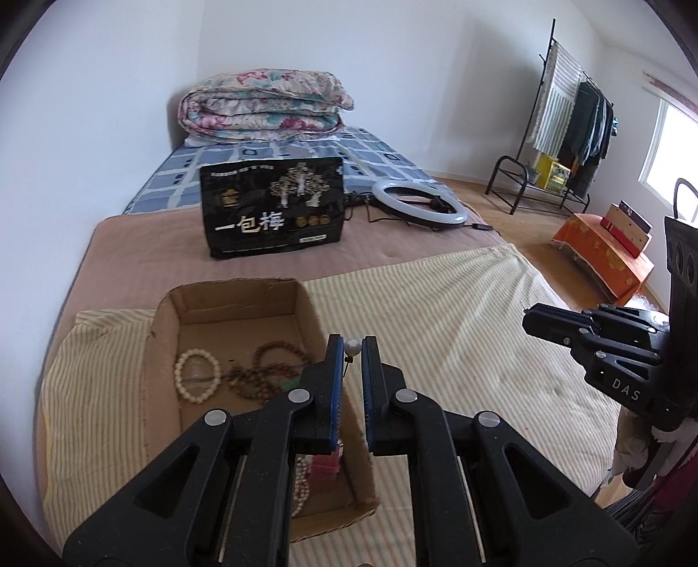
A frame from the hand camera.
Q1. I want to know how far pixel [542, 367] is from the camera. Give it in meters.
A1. Somewhere near 0.327 m.

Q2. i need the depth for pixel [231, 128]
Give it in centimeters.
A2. It's 89.0 cm away.

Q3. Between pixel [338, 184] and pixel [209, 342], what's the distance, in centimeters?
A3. Estimated: 31.5 cm.

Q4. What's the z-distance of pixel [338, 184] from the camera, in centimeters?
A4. Estimated at 43.4 cm.

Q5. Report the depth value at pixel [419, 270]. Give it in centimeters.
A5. That's 45.7 cm.

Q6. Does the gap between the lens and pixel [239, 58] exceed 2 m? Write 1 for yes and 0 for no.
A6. 0

